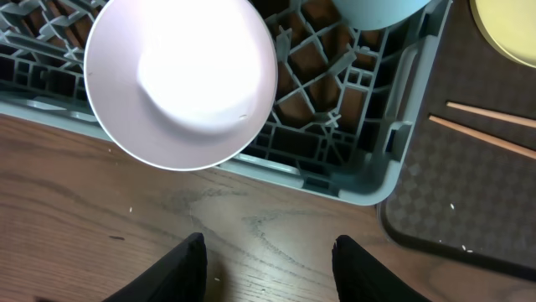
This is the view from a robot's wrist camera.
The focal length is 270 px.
offset from gripper axis to the yellow plate located at x=505, y=17: right: 24 cm and up: 7 cm
the white bowl located at x=181, y=59 horizontal side vs hand: left
TCP approach distance the yellow plate located at x=505, y=17: 24 cm
the white bowl located at x=181, y=59 vert. offset from the gripper's centerline, wrist cam: up: 5 cm
